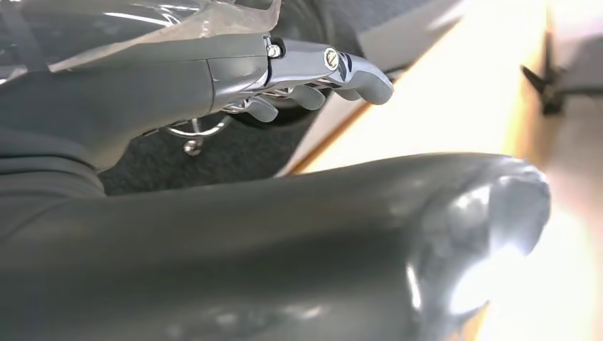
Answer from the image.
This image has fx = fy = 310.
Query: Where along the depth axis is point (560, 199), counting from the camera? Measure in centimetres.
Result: 79.9 cm.
